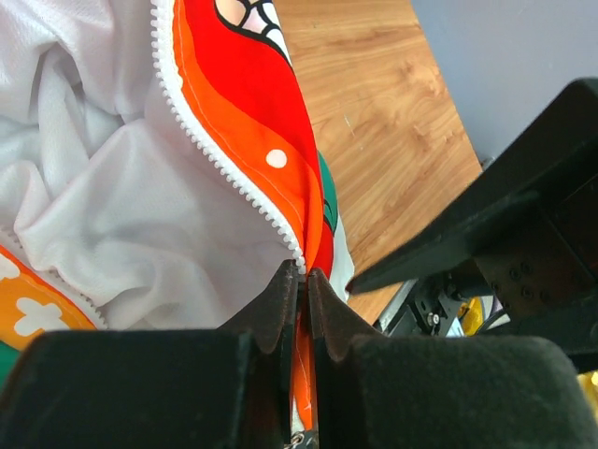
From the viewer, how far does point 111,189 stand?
175 millimetres

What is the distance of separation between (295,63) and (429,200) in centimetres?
24.0

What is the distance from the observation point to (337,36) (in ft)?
1.33

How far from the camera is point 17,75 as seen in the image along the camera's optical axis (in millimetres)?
154

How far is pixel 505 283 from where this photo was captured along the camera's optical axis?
0.18 m

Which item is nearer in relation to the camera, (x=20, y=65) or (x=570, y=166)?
(x=570, y=166)

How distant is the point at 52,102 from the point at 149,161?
5.2 centimetres

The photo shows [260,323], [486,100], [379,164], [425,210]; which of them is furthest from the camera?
[486,100]

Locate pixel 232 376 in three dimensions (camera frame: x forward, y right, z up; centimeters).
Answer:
(3.4, -0.7, -1.4)

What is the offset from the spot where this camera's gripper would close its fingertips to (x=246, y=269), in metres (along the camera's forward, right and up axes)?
(0.050, -0.031, -0.004)

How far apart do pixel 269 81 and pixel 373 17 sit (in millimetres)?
395

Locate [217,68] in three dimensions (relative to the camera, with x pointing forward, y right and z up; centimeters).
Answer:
(14.4, -3.5, 6.3)

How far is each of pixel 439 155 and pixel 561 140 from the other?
15.94 inches

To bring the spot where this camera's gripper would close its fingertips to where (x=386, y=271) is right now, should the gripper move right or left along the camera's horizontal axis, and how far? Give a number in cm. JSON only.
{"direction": "right", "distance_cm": 3.6}

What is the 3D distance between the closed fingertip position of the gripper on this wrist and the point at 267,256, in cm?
5.4

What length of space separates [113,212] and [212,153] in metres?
0.08

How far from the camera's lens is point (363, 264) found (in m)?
0.35

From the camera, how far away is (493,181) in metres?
0.14

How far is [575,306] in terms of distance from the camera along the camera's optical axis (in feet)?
0.40

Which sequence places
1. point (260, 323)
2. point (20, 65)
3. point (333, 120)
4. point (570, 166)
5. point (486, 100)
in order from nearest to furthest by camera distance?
1. point (260, 323)
2. point (570, 166)
3. point (20, 65)
4. point (333, 120)
5. point (486, 100)

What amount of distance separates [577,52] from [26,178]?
2.181 ft

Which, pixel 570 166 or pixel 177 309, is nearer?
pixel 570 166

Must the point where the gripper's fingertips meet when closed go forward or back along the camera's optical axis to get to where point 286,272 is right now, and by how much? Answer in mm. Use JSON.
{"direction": "back", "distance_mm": 20}

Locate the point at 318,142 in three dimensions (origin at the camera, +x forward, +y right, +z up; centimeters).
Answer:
(34.4, 1.3, 8.0)

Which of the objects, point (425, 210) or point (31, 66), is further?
point (425, 210)

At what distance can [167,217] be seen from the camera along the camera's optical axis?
0.610 feet

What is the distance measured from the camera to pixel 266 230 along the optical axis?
19.6 cm
